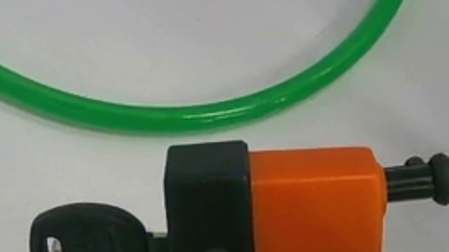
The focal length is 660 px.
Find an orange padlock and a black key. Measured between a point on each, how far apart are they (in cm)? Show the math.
Orange padlock: pixel (317, 244), depth ≈ 12.6 cm
Black key: pixel (97, 249), depth ≈ 13.0 cm
Difference in the image plane ≈ 4.3 cm
Depth difference = 13.0 - 12.6 = 0.4 cm
Total distance = √(difference in the image plane² + depth difference²) = √(4.3² + 0.4²) = 4.3 cm
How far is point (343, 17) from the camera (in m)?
0.330
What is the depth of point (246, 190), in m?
0.119
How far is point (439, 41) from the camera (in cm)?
33.3
